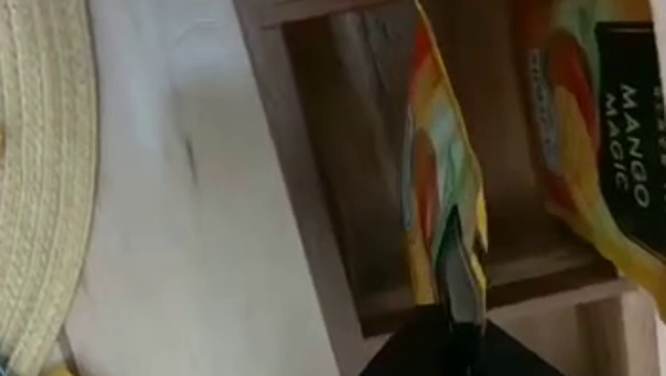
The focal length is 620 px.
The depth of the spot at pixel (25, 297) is 196 mm.
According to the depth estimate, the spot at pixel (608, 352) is 188 mm from the camera.
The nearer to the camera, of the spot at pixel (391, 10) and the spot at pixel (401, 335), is the spot at pixel (401, 335).
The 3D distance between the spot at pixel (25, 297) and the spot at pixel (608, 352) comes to 182 mm.
